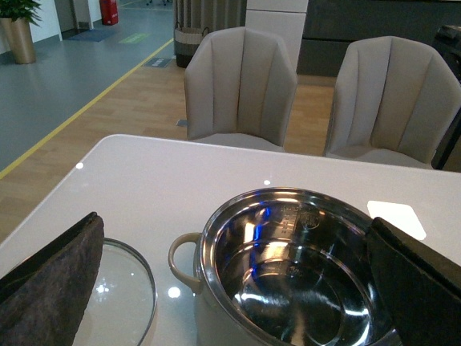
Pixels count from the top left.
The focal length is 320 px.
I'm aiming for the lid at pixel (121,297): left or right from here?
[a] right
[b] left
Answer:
b
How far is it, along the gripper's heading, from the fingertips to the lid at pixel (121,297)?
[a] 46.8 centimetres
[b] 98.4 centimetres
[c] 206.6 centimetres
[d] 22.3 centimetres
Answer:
d
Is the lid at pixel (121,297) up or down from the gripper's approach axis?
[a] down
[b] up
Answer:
a
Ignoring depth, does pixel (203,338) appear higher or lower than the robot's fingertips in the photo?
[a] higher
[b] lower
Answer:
b
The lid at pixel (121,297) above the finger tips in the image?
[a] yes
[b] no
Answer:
b
